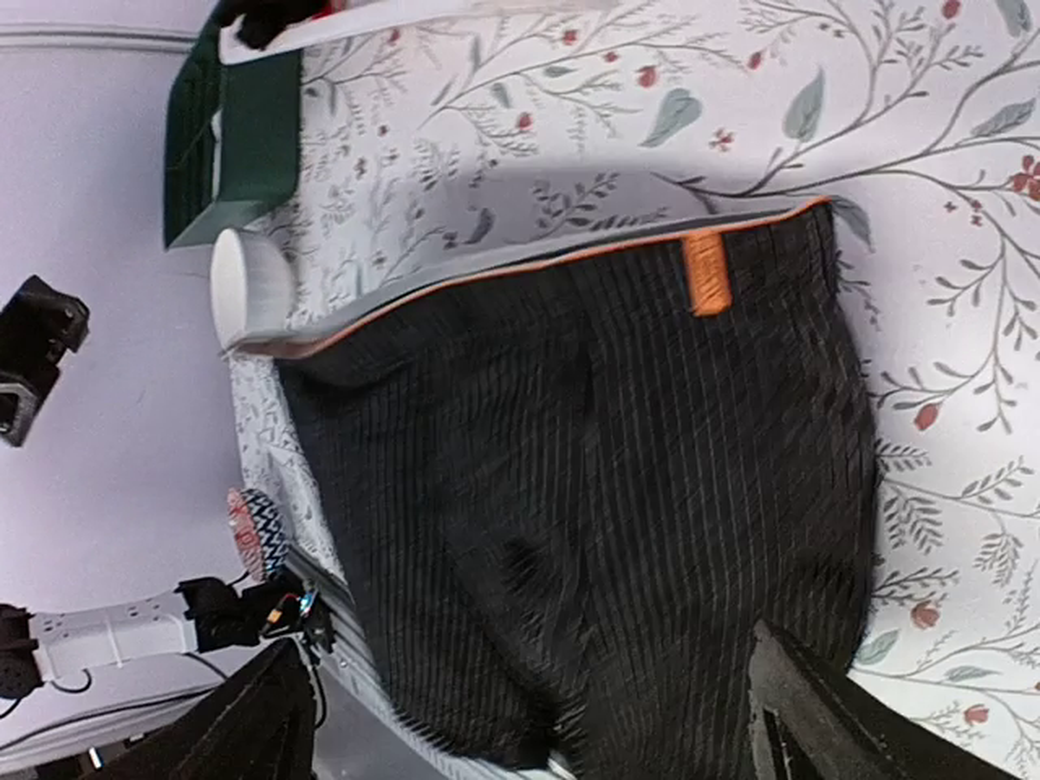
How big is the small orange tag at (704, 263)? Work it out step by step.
True size ≈ 2.8 cm
Edges: (700, 233), (713, 315)
Size in pixels = √((713 − 700)² + (315 − 233)²) = 83 px
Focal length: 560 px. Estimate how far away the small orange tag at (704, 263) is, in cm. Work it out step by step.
Distance from the camera = focal length × true size ÷ size in pixels = 560 × 2.8 ÷ 83 = 18.9 cm
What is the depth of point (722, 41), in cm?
19.1
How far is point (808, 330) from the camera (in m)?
0.169
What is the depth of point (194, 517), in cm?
72.3
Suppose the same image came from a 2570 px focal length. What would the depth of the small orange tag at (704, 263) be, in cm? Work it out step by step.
Distance from the camera = focal length × true size ÷ size in pixels = 2570 × 2.8 ÷ 83 = 86.7 cm
